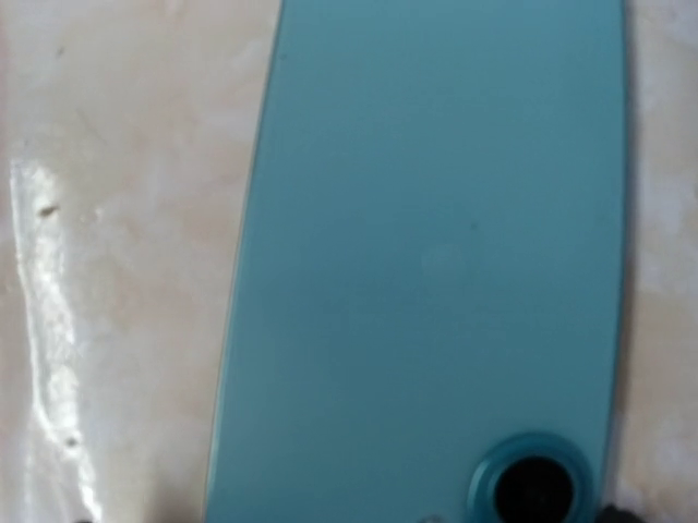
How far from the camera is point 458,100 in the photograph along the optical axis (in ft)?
0.36

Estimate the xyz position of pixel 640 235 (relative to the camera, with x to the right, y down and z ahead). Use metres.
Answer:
(0.058, -0.005, 0.101)

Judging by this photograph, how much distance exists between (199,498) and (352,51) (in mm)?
96

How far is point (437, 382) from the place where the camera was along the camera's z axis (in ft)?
0.33

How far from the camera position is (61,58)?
0.12m

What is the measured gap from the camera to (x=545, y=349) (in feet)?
0.33

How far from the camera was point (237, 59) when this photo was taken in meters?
0.12

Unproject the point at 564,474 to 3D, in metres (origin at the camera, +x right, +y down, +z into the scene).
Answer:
(0.041, 0.039, 0.095)

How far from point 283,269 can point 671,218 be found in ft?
0.26

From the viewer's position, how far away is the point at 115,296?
0.361 feet

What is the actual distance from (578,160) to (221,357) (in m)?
0.08

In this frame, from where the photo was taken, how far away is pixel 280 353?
0.10 m

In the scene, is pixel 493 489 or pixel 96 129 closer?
pixel 493 489

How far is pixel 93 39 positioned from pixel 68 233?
1.84 inches

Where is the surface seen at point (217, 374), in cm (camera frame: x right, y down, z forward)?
(-2.5, 2.2, 10.6)

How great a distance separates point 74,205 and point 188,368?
0.04 metres

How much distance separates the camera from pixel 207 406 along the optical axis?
105mm

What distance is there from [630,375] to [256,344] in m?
0.07

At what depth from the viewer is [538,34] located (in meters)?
0.11
